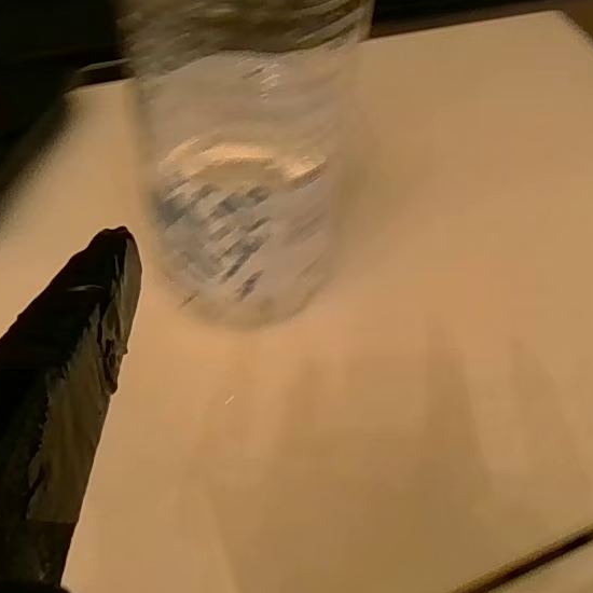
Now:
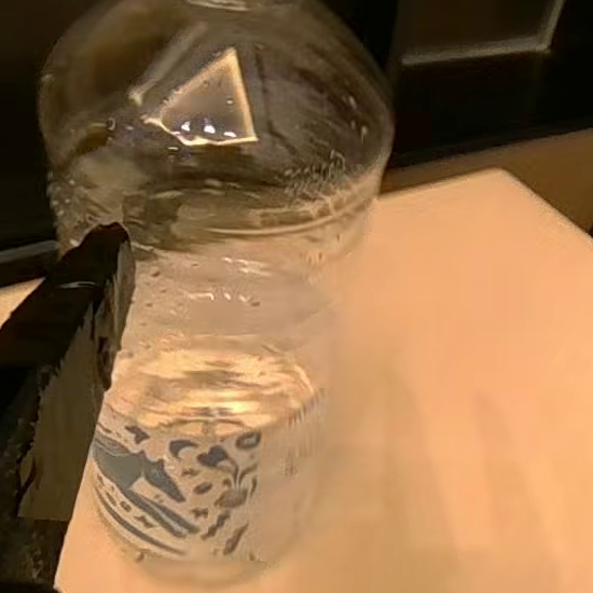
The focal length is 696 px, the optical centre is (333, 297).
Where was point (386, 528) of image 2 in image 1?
[401, 274]
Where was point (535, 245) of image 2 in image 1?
[574, 75]
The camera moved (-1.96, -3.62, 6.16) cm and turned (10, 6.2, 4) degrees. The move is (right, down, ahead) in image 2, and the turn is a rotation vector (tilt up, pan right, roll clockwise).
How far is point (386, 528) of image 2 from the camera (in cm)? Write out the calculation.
Same point in image 1: (401, 274)
Lens distortion: small
With the camera's turn undone = (401, 274) rotated by (-10, -6.2, -4) degrees = (328, 394)
Parallax in y = 394 − 528 = -134 px
Pixels from centre = 394 − 297 = 97 px
Depth = (focal length × move down − pixels from centre × move ahead) / parallax = (696 × (-3.62) − 97 × 6.16) / (-134) = (-2519.52 − 597.52) / (-134) = -3117.04 / (-134) = 23.3 cm
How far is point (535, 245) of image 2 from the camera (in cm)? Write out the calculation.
Same point in image 1: (574, 75)
Lens distortion: small
With the camera's turn undone = (574, 75) rotated by (-10, -6.2, -4) degrees = (474, 195)
Parallax in x = 474 − 535 = -61 px
Pixels from centre = 474 − 333 = 141 px
Depth = (focal length × move right − pixels from centre × move ahead) / parallax = (696 × (-1.96) − 141 × 6.16) / (-61) = (-1364.16 − 868.56) / (-61) = -2232.72 / (-61) = 36.6 cm
